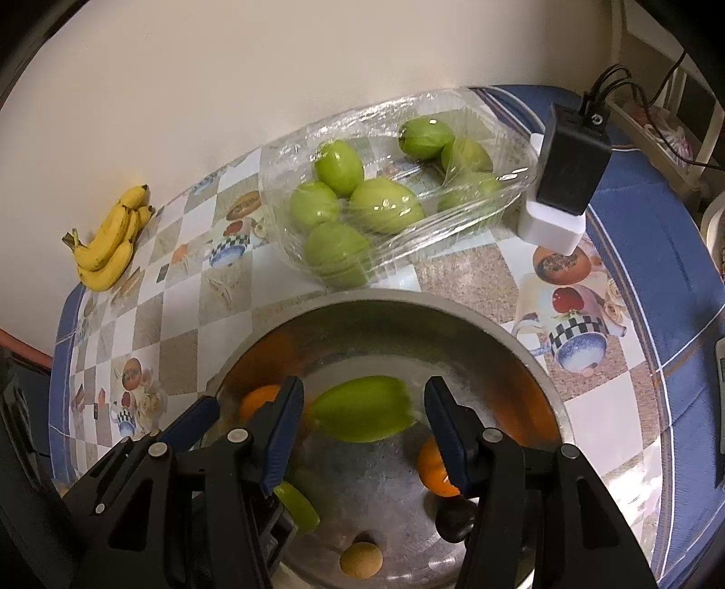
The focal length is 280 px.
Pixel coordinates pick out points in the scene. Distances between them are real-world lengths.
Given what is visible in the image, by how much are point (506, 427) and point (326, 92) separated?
1.304 feet

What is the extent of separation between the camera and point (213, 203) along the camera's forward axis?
0.301m

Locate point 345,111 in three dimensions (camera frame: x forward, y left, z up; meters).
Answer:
(0.300, 0.022, 0.266)

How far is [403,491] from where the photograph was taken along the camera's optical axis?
0.470 ft

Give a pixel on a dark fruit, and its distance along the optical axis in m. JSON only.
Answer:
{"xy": [456, 526], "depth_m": 0.109}

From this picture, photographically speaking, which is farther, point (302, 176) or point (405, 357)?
point (302, 176)

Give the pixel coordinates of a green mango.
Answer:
[363, 408]

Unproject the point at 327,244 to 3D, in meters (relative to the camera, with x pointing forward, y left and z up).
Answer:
(0.177, 0.022, 0.043)

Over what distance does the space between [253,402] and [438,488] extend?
11.8 cm

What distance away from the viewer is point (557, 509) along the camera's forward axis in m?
0.044

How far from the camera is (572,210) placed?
142 mm

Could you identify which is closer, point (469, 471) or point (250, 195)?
point (469, 471)

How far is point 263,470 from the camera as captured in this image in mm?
66

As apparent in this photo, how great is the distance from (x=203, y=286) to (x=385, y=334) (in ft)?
0.638

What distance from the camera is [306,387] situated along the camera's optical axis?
0.182 m

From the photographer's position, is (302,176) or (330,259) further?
(302,176)

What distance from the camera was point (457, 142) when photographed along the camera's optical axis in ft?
0.591

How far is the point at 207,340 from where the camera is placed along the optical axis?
0.733 feet

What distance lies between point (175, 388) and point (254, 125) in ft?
1.106
